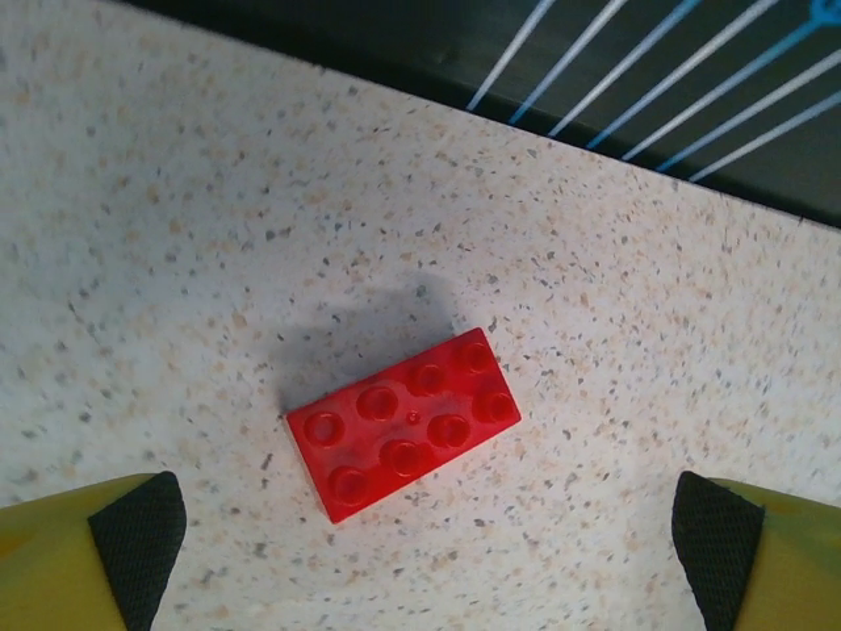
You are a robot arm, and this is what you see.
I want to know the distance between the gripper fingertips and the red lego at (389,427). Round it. 2 inches
